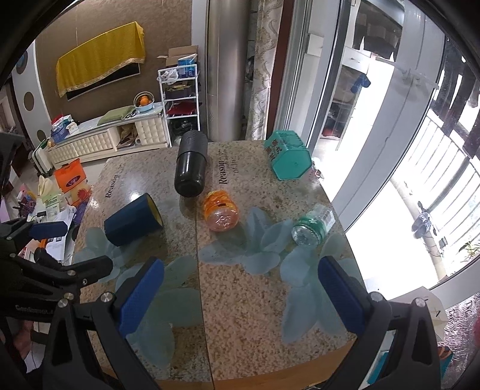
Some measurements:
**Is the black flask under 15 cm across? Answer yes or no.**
yes

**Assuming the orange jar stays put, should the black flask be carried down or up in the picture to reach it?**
down

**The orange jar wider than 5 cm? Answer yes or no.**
yes

